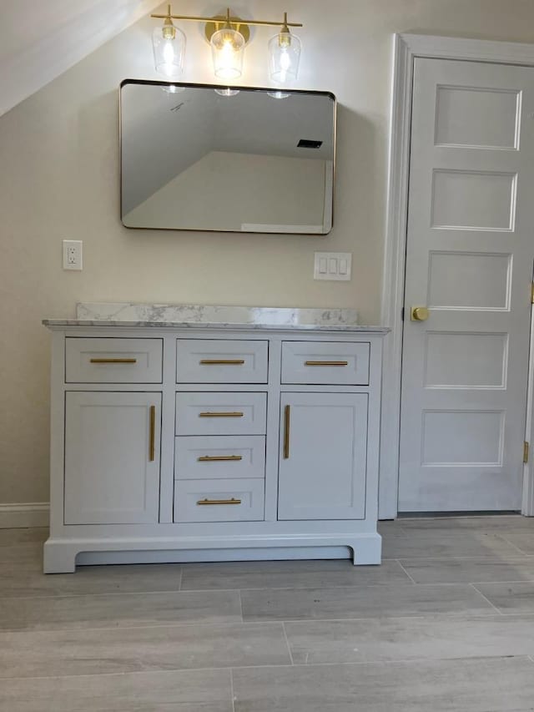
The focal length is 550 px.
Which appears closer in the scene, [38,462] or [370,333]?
[370,333]

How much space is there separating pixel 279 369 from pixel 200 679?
0.94 m

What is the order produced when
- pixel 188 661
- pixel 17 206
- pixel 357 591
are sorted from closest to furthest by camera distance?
pixel 188 661, pixel 357 591, pixel 17 206

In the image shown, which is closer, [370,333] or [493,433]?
[370,333]

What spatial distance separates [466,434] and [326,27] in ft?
5.96

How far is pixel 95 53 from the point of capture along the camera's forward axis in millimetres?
2113

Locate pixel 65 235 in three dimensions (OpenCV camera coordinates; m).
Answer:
(-0.80, -0.48, 2.17)

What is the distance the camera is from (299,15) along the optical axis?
2.21m

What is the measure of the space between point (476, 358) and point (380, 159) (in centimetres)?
95

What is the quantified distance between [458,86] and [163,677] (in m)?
2.40

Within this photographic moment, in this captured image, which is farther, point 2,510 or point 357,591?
point 2,510

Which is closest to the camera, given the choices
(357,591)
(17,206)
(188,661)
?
(188,661)

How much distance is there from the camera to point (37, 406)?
2.21 m

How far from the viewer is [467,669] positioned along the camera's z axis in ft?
4.45

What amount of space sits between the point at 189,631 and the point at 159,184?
159cm

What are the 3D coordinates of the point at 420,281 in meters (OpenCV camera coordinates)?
(0.66, -0.32, 2.35)

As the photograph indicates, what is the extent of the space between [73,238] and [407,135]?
1.44 meters

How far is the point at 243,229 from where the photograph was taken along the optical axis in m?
2.22

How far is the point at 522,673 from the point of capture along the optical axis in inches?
53.0

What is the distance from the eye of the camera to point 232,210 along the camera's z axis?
221 centimetres

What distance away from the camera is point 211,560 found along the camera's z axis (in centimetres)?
191

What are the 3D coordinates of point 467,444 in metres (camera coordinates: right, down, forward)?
(0.89, 0.39, 2.43)

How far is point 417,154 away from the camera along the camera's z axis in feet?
7.58
